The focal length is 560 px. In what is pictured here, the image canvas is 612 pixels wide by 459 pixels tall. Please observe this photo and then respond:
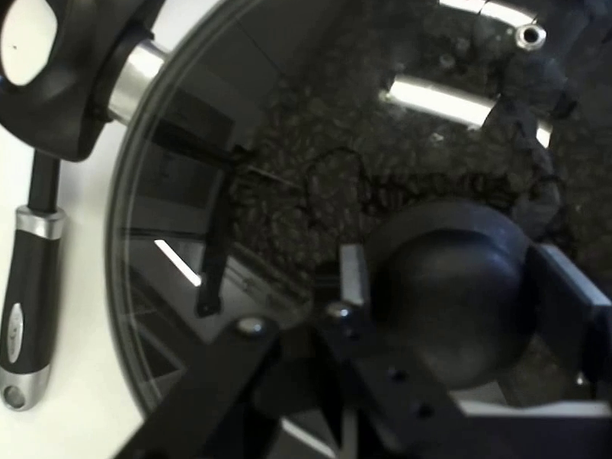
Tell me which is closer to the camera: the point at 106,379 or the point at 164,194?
the point at 164,194

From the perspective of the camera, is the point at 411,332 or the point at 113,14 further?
the point at 113,14

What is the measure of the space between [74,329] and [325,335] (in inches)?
10.93

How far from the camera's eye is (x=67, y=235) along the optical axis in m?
0.342

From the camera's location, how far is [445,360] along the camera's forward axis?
5.95 inches

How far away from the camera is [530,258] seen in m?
0.158

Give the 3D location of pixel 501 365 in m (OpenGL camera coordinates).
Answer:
(0.054, -0.038, -0.152)

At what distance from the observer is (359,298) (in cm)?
13.2

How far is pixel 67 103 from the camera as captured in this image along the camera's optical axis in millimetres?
221

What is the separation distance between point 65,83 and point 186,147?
0.054 m

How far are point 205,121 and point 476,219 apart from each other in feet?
0.346

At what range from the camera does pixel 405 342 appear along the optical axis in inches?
5.98

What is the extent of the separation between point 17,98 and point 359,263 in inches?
6.16

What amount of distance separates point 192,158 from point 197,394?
12.6 centimetres

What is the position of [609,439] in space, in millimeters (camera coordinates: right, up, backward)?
(50, -34, -89)

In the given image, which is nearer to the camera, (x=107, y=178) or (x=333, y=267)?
(x=333, y=267)

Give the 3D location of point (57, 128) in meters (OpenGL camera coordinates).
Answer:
(-0.097, 0.040, -0.226)

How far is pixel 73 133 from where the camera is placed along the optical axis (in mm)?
227

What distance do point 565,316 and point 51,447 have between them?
34.4 cm

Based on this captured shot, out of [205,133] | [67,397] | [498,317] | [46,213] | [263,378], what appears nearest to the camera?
[263,378]

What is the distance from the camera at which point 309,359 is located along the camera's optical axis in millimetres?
117

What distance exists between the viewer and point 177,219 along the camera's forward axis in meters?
0.213

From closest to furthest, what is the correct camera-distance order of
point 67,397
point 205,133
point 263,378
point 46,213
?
1. point 263,378
2. point 205,133
3. point 46,213
4. point 67,397
